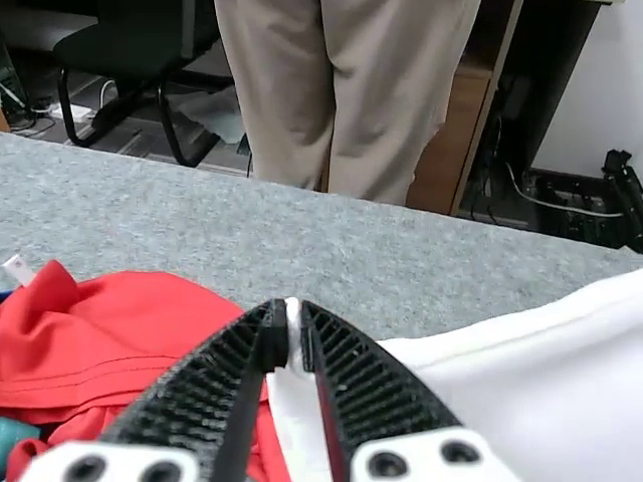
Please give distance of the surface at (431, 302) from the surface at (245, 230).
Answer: 16.3 centimeters
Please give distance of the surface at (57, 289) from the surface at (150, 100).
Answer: 167.7 centimeters
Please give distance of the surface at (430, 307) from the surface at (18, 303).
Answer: 26.6 centimeters
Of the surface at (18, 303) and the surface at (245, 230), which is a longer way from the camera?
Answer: the surface at (245, 230)
